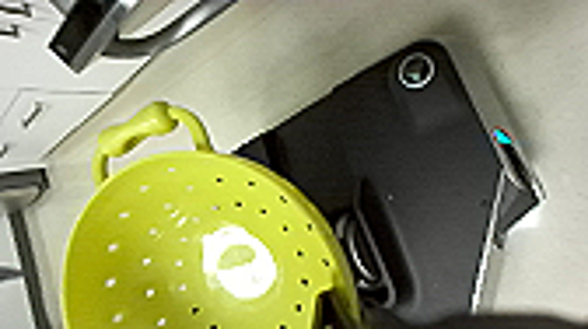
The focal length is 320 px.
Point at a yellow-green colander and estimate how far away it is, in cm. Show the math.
Position in the image: (197, 257)
Edge pixels: (82, 215), (320, 215)
Span in the image = 320 − 82 = 238 px
True span ≈ 12.0 cm
Depth = focal length × true span ÷ span in the image = 320 × 12.0 ÷ 238 = 16.1 cm
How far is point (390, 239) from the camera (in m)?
0.547
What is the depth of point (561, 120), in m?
0.640
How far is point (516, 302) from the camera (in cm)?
72.1
